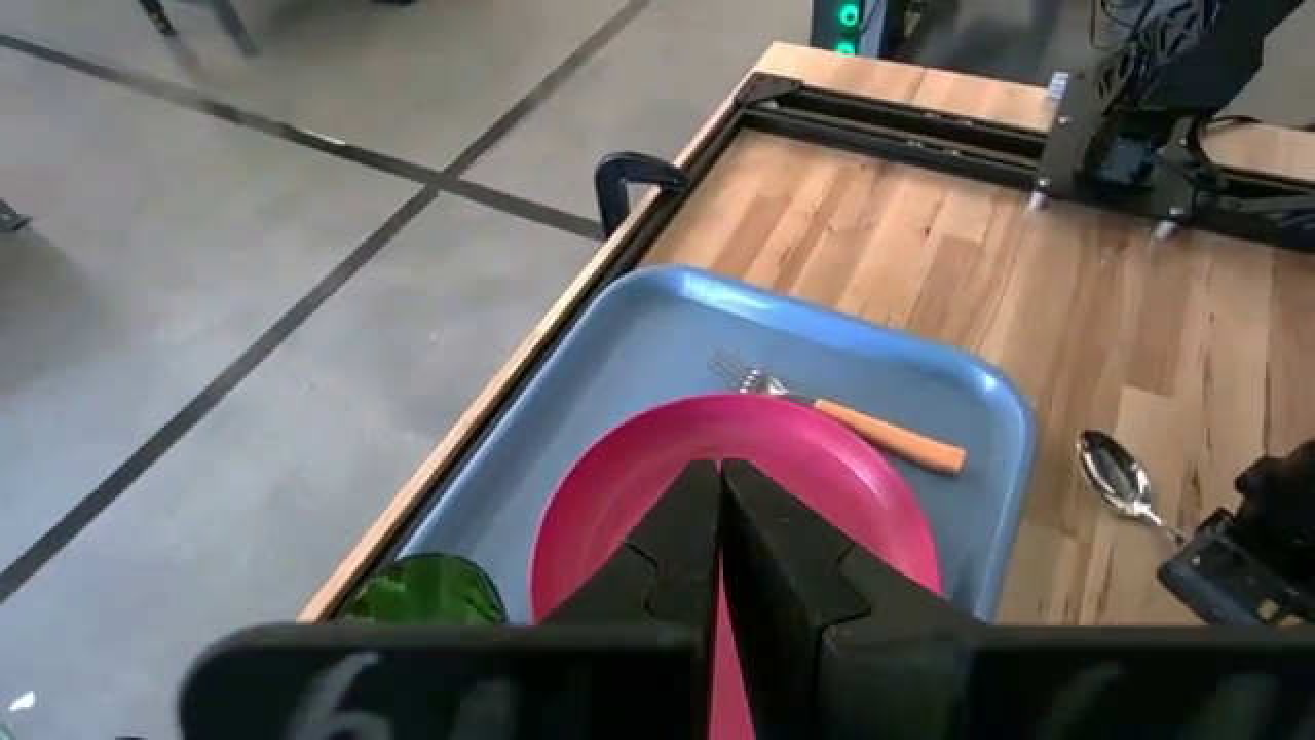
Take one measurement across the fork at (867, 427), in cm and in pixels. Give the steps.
Actual span ≈ 20.4 cm
Edges: (710, 363), (963, 466)
Span in pixels = √((963 - 710)² + (466 - 363)²) = 273 px
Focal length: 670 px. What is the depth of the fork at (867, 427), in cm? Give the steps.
Distance from the camera = focal length × actual span / span in pixels = 670 × 20.4 / 273 = 50.1 cm
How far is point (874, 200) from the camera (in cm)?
65.9
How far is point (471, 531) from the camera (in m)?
0.474
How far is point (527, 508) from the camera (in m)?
0.484
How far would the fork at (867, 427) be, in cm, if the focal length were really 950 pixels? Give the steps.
Distance from the camera = focal length × actual span / span in pixels = 950 × 20.4 / 273 = 71.0 cm
